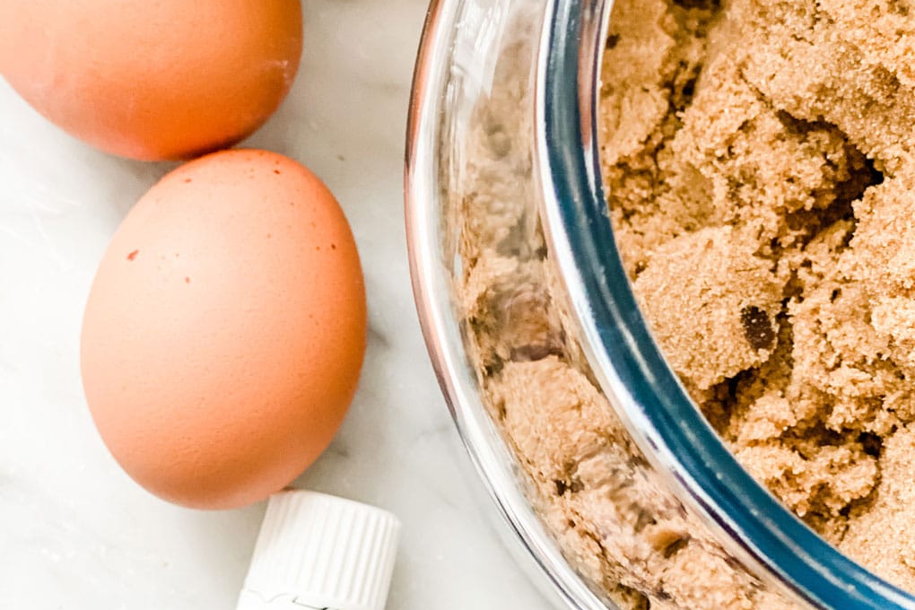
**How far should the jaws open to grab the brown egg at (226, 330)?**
4.1 centimeters

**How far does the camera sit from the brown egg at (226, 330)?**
25.9 centimeters

